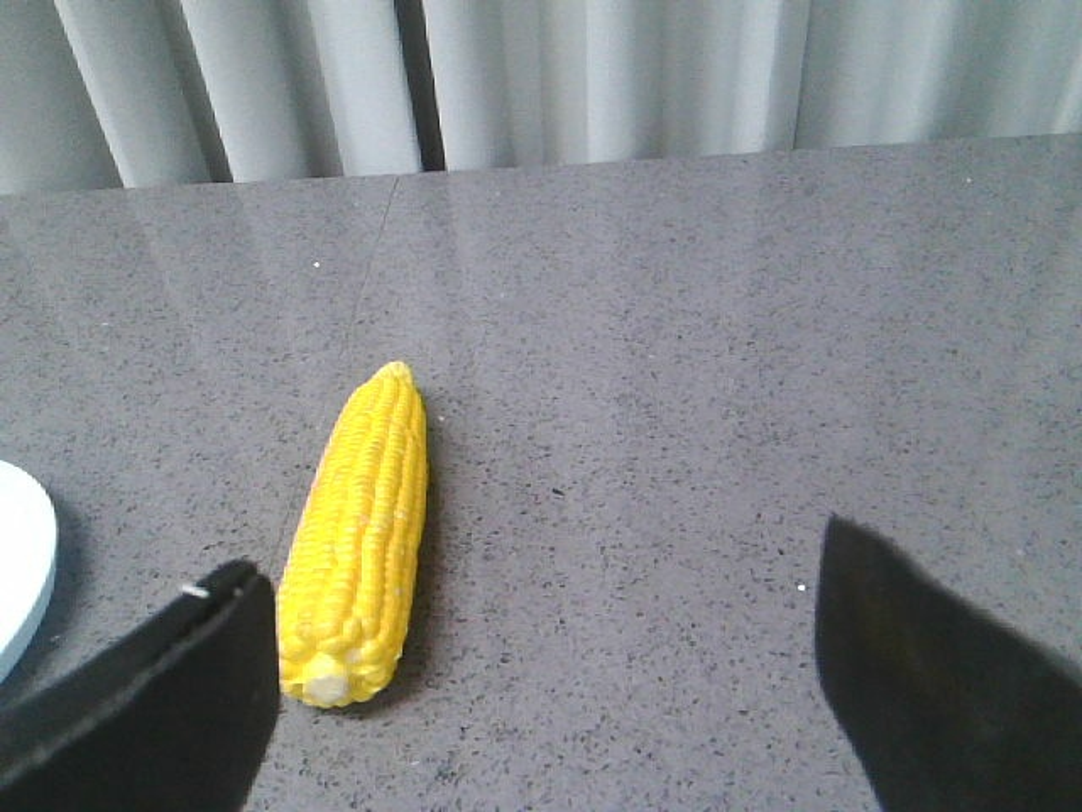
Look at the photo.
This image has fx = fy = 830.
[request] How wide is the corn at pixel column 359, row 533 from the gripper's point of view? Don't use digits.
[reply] Forty-six millimetres.
